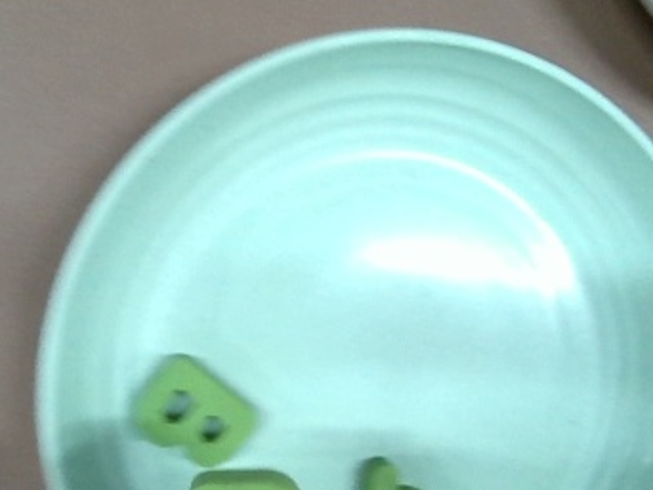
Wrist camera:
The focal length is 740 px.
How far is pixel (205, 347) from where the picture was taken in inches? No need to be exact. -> ~8 in
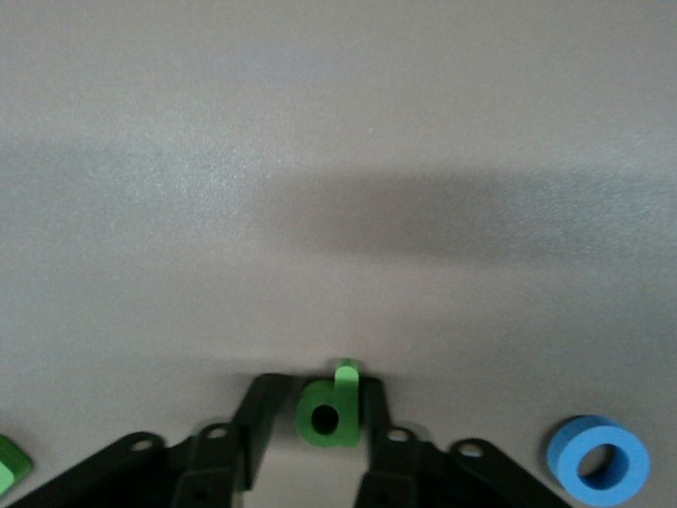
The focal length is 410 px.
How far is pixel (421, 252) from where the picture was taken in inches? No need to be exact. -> ~6 in
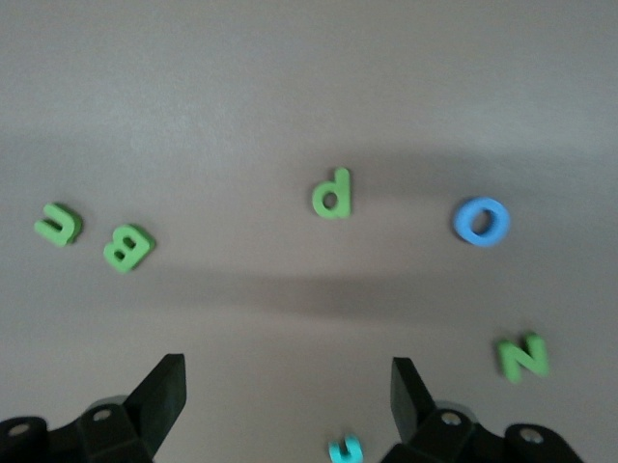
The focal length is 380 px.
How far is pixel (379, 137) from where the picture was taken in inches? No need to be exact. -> ~10 in
